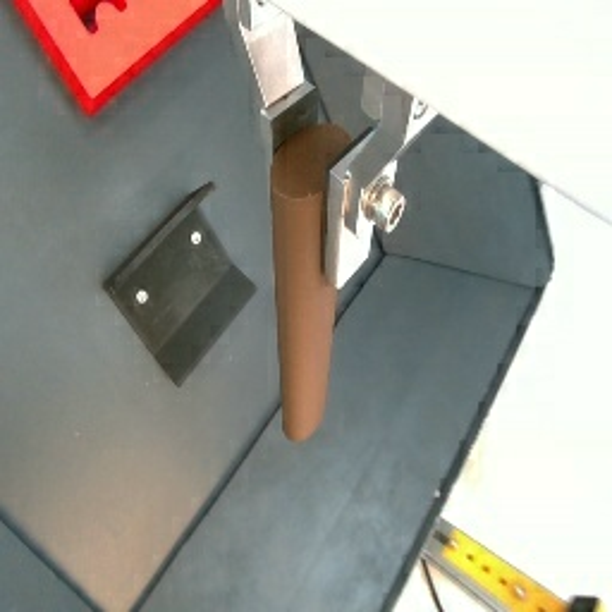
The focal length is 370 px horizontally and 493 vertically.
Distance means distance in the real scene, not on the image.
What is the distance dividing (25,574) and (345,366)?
37.7 cm

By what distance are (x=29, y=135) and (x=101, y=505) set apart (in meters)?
0.28

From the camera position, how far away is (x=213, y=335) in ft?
1.33

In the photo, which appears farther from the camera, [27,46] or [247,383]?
[247,383]

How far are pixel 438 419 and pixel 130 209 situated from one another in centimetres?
41.4

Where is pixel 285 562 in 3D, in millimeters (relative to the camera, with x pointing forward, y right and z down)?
(421, -15, 219)

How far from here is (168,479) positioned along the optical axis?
1.383ft

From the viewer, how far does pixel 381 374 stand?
19.88 inches

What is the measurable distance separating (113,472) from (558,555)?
50.3 cm

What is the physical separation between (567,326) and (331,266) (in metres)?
0.63

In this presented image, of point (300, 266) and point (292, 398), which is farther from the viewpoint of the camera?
point (292, 398)

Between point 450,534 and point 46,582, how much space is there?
448 mm

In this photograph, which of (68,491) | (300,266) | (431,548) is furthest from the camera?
(431,548)

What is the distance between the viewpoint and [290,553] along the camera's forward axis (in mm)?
425

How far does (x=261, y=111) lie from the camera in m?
0.13

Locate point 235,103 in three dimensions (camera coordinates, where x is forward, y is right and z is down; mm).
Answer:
(445, -76, -181)

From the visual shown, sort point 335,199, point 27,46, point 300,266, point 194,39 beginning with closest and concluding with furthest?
point 335,199 → point 300,266 → point 27,46 → point 194,39

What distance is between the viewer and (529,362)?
58.8 cm

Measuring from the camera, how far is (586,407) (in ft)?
1.66

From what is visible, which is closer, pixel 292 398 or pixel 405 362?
pixel 292 398

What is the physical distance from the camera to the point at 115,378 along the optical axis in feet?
1.27

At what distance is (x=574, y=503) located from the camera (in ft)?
1.47

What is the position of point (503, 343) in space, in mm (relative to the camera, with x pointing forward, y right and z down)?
(522, 288, 39)
